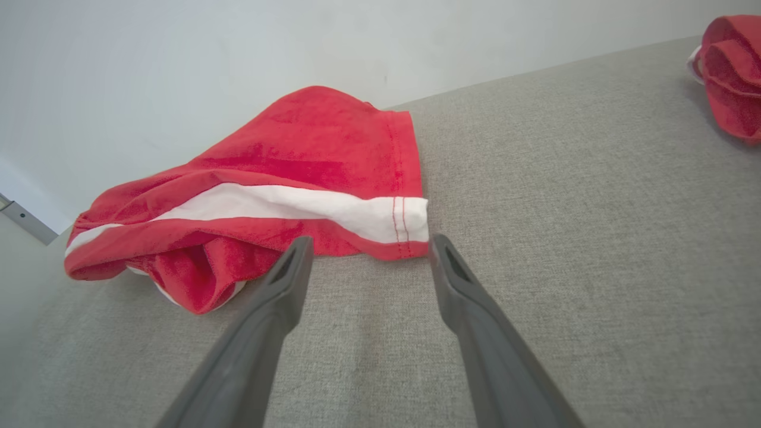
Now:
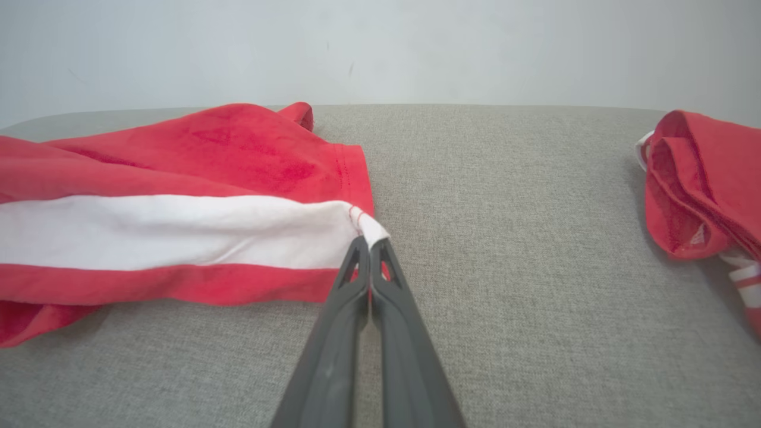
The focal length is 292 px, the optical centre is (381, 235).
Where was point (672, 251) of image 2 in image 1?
[750, 136]
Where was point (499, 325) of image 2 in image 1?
[606, 225]
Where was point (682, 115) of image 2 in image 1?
[726, 20]
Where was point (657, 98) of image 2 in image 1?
[693, 29]
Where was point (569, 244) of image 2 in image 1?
[648, 154]
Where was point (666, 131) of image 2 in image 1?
[713, 39]
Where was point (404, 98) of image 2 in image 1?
[440, 92]
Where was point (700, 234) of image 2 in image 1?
out of view
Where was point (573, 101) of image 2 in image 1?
[607, 52]
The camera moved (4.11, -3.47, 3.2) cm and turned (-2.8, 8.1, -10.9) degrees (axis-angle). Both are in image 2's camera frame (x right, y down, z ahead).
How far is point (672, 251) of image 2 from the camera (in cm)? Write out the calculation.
In image 1: (750, 136)
Lens distortion: too large to triangulate
Depth ≈ 15.2 cm
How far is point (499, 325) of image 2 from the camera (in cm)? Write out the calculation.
In image 1: (606, 225)
Lens distortion: small
With the camera's turn undone = (606, 225) rotated by (2.8, -8.1, 10.9) degrees = (546, 248)
Parallax in y = 248 - 325 = -77 px
Pixels from centre = 248 - 235 = 13 px
Depth = (focal length · move down - pixels from centre · move ahead) / parallax = (292 · (-3.47) - 13 · 3.2) / (-77) = (-1013.24 - 41.6) / (-77) = -1054.84 / (-77) = 13.7 cm
